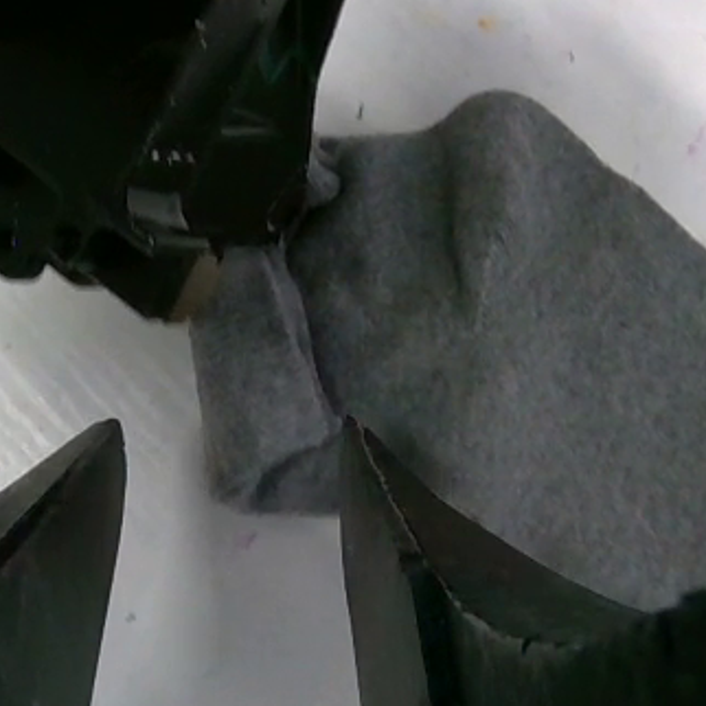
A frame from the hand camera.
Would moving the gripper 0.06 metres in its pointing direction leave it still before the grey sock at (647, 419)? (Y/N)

N

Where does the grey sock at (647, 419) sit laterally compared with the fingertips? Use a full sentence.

The lateral offset of the grey sock at (647, 419) from the gripper fingertips is 0.09 metres right.

